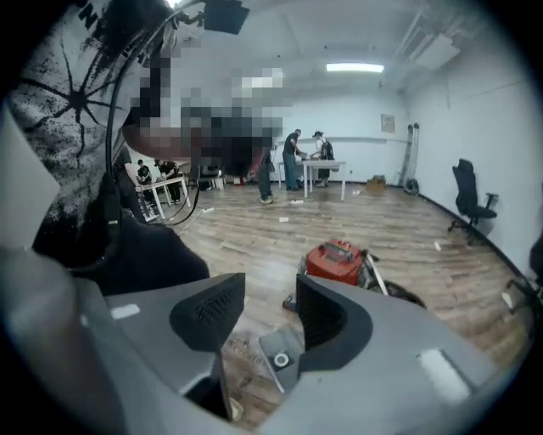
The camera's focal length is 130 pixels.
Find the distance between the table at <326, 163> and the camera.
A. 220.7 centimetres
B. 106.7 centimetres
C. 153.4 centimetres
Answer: A.
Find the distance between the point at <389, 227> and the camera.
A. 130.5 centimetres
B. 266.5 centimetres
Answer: A.
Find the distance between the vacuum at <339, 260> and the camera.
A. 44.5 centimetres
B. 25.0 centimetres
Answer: A.
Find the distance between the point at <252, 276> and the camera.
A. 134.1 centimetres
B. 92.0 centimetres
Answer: B.
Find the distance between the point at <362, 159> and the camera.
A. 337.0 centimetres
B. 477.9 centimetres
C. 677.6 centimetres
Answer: A.
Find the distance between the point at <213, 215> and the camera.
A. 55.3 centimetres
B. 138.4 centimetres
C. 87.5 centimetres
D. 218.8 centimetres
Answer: D.
